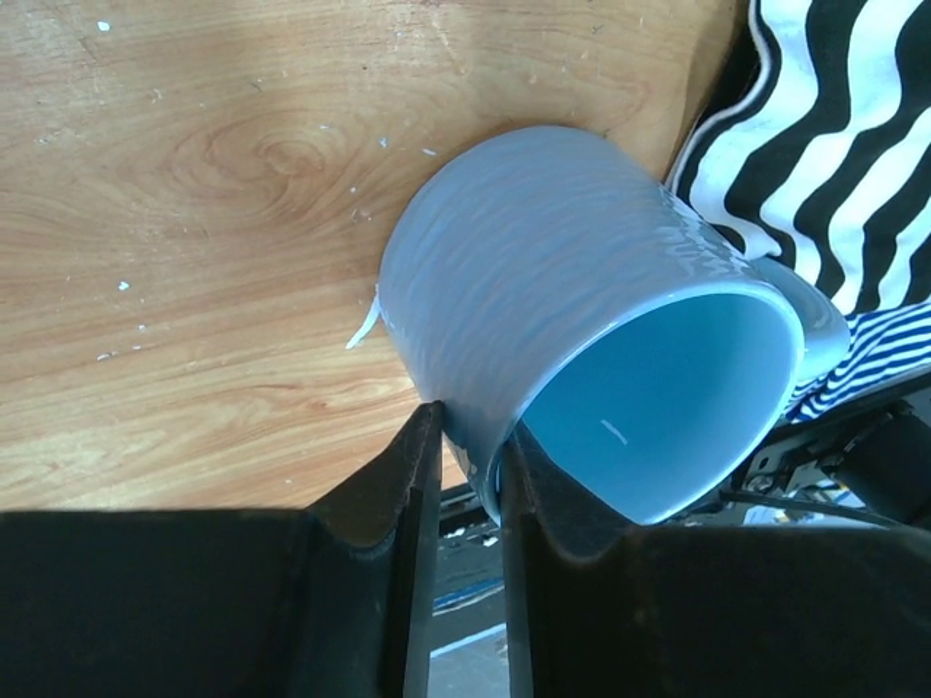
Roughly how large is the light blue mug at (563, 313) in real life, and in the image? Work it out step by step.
Physical size ≈ 12.4 cm
Endpoints: (428, 182), (727, 473)
Apparent size = √((727 - 428)² + (473 - 182)²) = 417 px
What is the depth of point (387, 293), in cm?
17.7
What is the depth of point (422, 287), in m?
0.156
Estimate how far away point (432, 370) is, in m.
0.149
